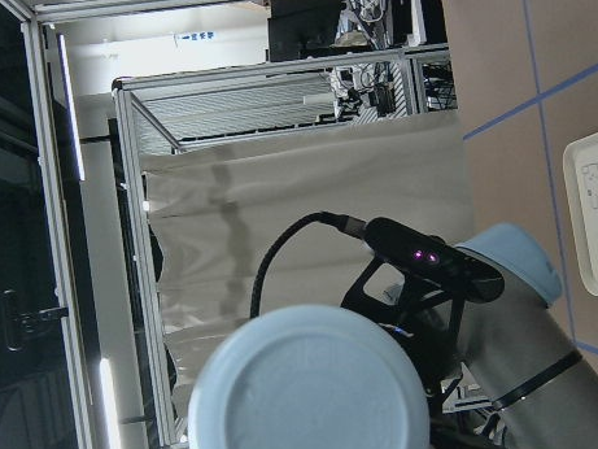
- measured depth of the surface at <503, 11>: 1052 mm.
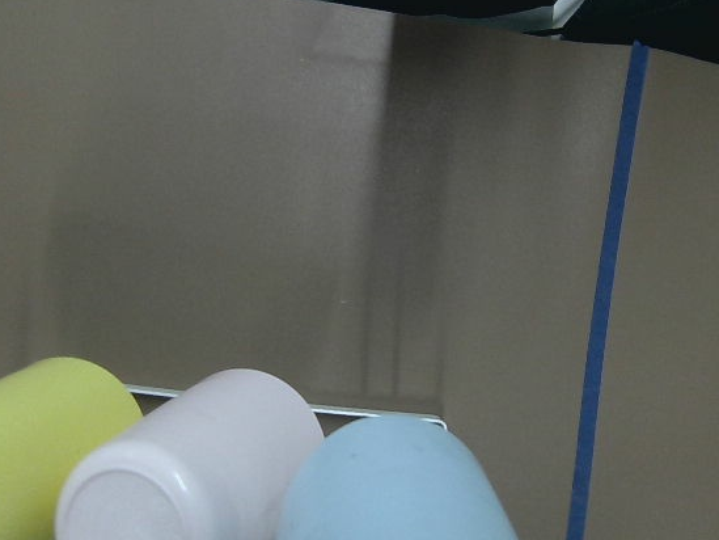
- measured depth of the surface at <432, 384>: 350 mm.
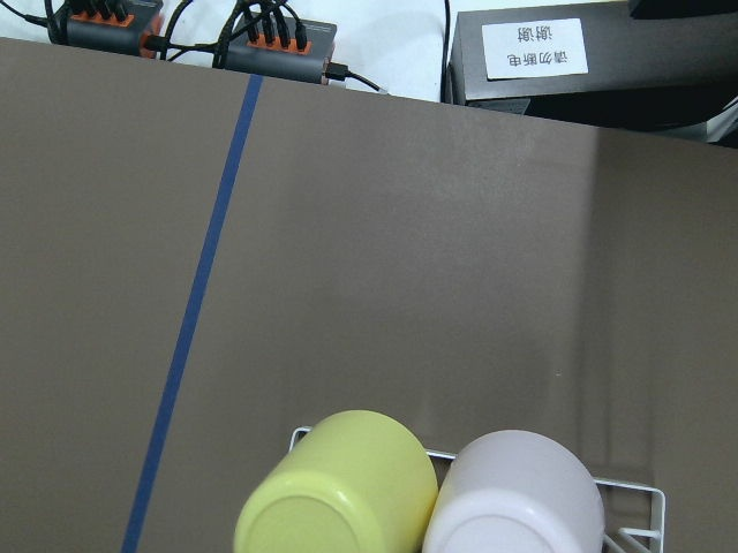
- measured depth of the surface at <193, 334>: 364 mm.
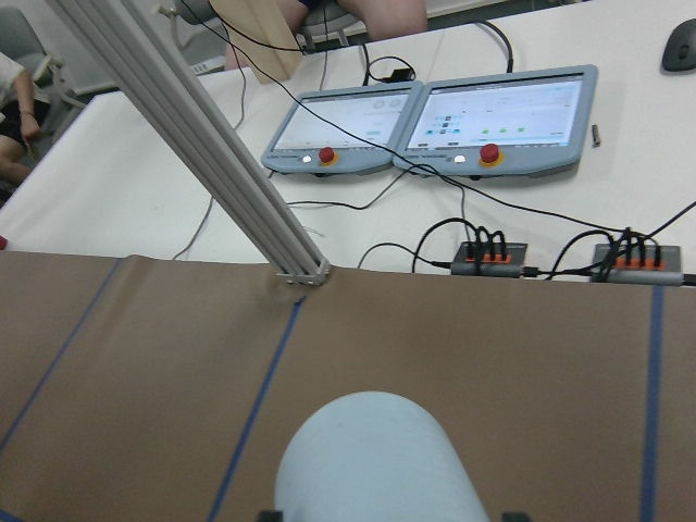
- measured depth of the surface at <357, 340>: 589 mm.
